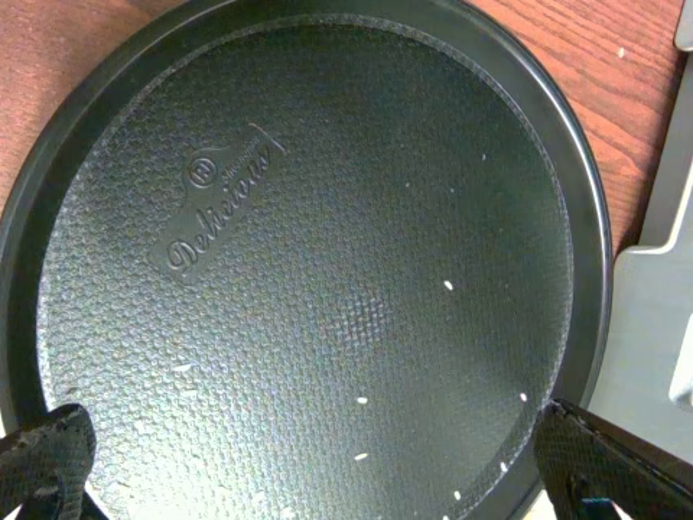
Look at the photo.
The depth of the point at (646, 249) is 34.6 centimeters.
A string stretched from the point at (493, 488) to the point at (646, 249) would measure 20.0 centimeters.
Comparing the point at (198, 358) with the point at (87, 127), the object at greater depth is the point at (198, 358).
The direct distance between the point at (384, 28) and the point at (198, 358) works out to 20.1 centimeters.
